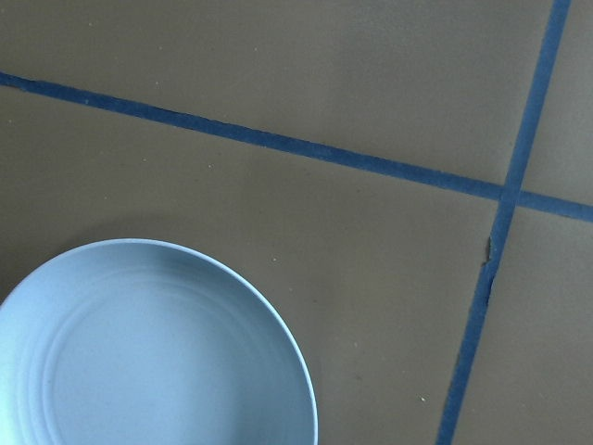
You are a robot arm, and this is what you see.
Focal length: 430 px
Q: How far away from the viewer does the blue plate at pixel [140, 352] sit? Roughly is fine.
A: 29 cm
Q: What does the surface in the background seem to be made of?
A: It looks like it is made of tiles with lines running between them.
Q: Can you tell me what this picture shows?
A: A round, pale blue dish sits at the lower left on a brownish-grey surface crossed by dark blue lines.
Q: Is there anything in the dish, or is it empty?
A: It looks empty.
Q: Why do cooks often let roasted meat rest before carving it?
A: Resting helps the meat hold on to its juices when it is cut.
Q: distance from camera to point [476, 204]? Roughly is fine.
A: 27 cm
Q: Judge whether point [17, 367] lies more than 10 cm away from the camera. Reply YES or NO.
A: YES
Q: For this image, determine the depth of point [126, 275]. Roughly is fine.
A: 28 cm
